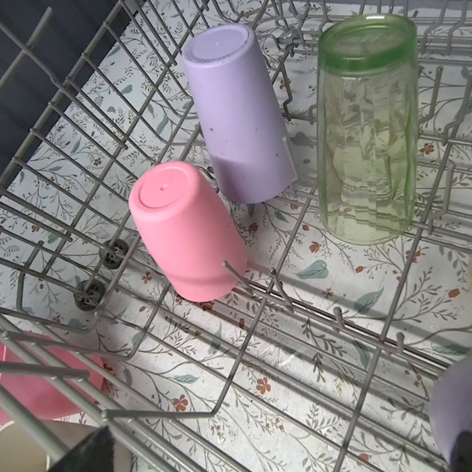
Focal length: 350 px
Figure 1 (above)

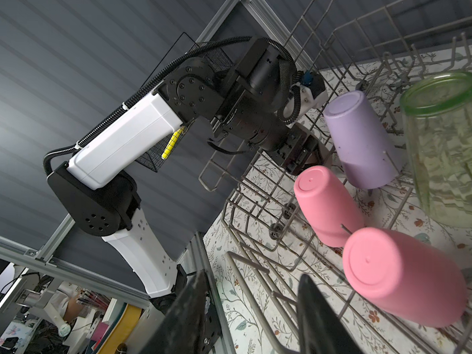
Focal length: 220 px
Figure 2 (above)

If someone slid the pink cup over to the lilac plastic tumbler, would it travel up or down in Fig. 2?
up
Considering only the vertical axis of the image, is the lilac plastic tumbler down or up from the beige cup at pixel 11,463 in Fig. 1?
up
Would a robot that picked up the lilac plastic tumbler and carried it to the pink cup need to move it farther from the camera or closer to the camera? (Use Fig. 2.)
closer
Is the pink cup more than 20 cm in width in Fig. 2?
no
